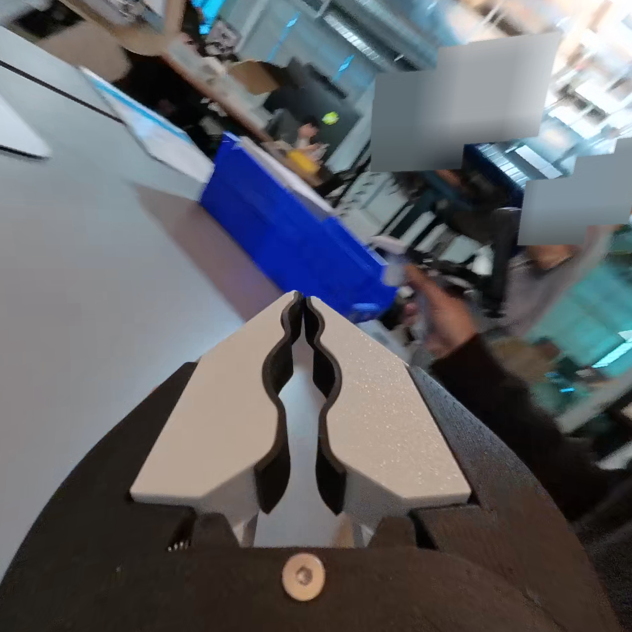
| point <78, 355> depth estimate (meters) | 0.19 |
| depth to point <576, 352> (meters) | 4.98 |
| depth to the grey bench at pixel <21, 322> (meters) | 0.18 |
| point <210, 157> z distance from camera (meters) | 3.19 |
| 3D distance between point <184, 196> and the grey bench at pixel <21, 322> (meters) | 0.37 |
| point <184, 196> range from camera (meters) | 0.51 |
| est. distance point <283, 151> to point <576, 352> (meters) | 4.67 |
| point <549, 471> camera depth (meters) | 0.39 |
